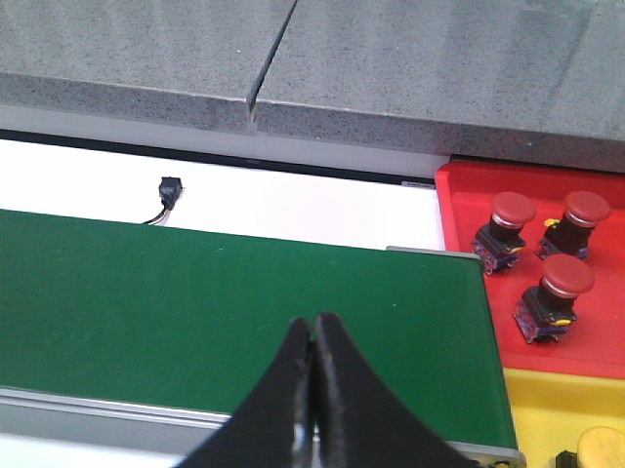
> What gripper opening do I need for the red-domed button seen at (x=513, y=207)?
~0.04 meters
> what depth is the red-domed button seen at (x=513, y=207) at
~0.42 meters
> What's the depth to the glossy red plastic tray?
~0.41 meters
